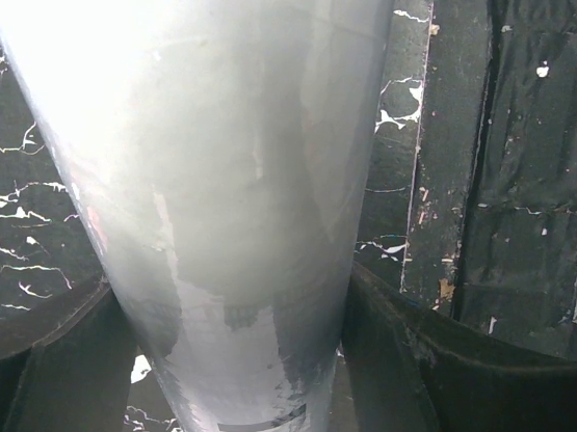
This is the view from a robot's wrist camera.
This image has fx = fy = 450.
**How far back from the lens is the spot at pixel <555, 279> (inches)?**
10.9 inches

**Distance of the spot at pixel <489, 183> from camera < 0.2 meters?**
No

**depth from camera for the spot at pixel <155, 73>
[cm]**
5.5 centimeters

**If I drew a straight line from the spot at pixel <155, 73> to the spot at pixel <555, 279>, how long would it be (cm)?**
28.7 centimeters

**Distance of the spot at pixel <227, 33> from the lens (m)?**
0.054 meters

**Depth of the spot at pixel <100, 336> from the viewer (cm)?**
10.0 centimeters

